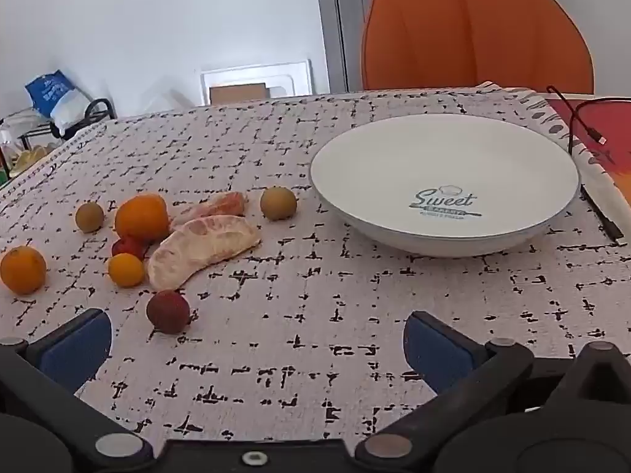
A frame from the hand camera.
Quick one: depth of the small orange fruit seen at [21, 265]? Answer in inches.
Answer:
The small orange fruit seen at [21, 265] sits about 12.3 in away.
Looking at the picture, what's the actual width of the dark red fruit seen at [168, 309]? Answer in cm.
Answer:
2.6 cm, roughly.
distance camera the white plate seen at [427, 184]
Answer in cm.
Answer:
The camera is 35.6 cm from the white plate seen at [427, 184].
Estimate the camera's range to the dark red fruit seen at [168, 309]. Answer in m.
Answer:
0.256 m from the camera.
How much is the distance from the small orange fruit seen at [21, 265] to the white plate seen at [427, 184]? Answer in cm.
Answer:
I'd say 32.6 cm.
